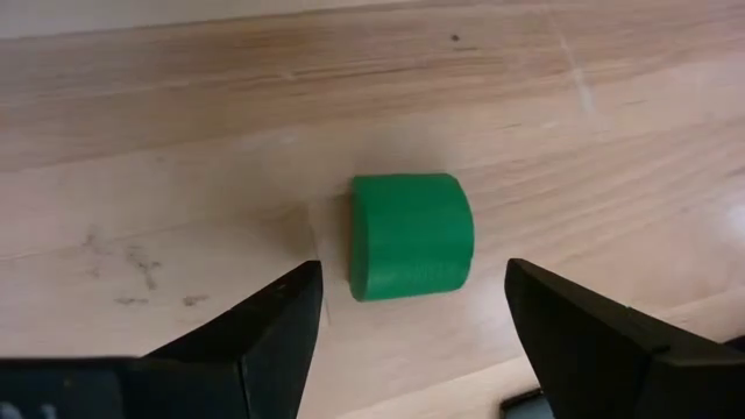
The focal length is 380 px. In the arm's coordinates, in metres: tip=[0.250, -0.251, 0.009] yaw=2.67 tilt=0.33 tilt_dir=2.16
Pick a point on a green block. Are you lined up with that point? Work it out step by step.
Green block: at (410, 236)
Going straight down, the gripper lands at: (410, 278)
Offset right in the image ≈ -0.001 m
Offset up in the image ≈ 0.016 m
Image right, in the arm's axes = (cos(yaw), sin(yaw)) = (cos(2.67), sin(2.67)) = (-0.891, 0.454)
Image up, in the arm's axes = (-sin(yaw), cos(yaw)) = (-0.454, -0.891)
Move = offset right × image right + offset up × image up = -0.001 × (-0.891, 0.454) + 0.016 × (-0.454, -0.891) = (-0.006, -0.015) m
New position = tip + move = (0.250, -0.251) + (-0.006, -0.015) = (0.244, -0.266) m
Length of the move = √((-0.006)² + (-0.015)²) = 0.016 m
Lined up (within 0.02 m)? 0.016 < 0.02, so yes
